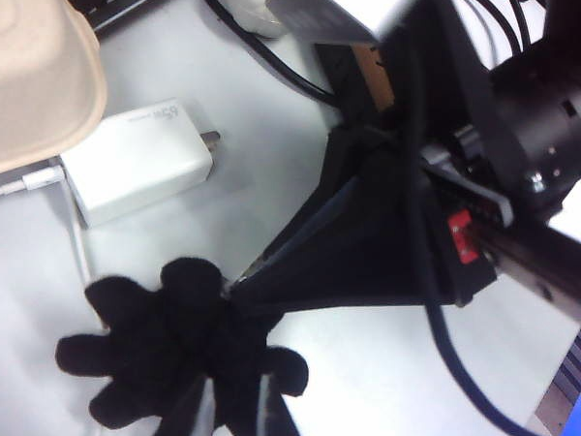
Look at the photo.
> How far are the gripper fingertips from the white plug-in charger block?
Around 15.0 cm.
